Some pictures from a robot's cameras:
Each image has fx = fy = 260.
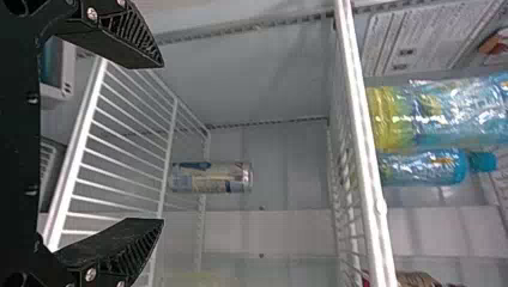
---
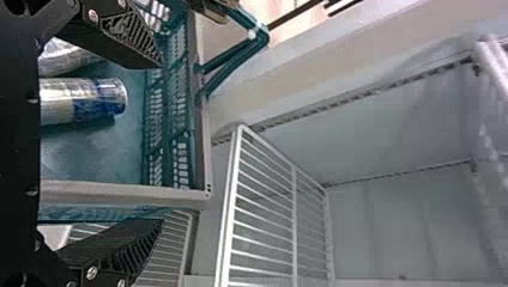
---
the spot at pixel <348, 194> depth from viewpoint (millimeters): 586
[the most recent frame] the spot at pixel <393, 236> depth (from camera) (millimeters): 507
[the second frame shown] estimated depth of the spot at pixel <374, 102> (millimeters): 332
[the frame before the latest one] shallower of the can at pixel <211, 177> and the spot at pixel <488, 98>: spot at pixel <488, 98>
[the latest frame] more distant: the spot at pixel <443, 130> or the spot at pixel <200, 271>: spot at pixel <200, 271>
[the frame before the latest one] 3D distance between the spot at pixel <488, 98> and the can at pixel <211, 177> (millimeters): 342
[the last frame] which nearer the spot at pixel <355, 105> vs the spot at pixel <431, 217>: spot at pixel <355, 105>
